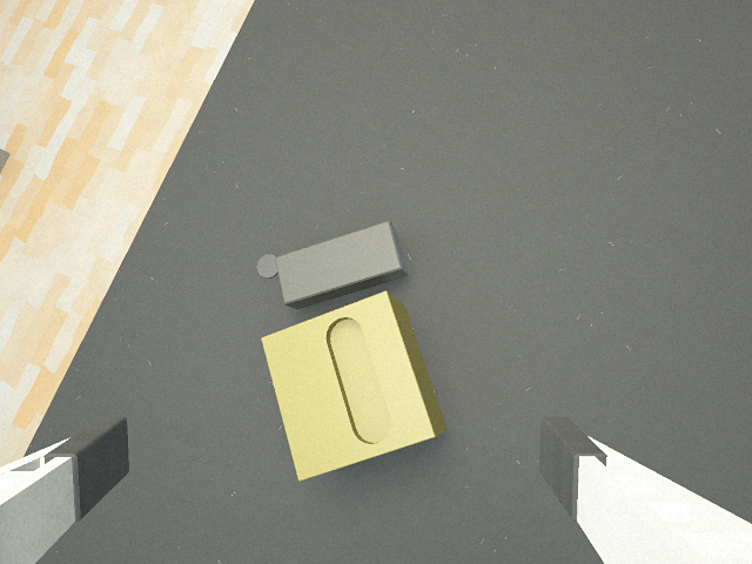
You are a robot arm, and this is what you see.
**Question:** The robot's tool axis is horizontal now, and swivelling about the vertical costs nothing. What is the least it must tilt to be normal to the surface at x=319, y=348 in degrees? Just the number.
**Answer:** 90

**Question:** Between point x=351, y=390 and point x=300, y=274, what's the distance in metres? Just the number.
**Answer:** 0.097

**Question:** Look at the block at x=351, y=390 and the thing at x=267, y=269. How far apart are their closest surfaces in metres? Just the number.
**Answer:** 0.057

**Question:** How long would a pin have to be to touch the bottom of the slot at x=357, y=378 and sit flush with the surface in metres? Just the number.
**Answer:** 0.008

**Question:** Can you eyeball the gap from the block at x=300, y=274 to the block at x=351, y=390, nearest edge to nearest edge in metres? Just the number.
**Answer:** 0.020

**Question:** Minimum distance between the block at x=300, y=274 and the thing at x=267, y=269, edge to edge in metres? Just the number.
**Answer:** 0.006

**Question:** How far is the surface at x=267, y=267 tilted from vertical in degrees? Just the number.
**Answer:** 90

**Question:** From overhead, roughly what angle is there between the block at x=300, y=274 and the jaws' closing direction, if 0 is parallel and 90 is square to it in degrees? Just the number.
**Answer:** 14

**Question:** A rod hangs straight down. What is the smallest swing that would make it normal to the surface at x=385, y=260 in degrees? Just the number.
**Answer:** 0

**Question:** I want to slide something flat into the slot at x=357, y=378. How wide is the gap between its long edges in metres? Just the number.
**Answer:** 0.024

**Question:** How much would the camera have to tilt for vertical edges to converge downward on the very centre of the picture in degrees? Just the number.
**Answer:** 18

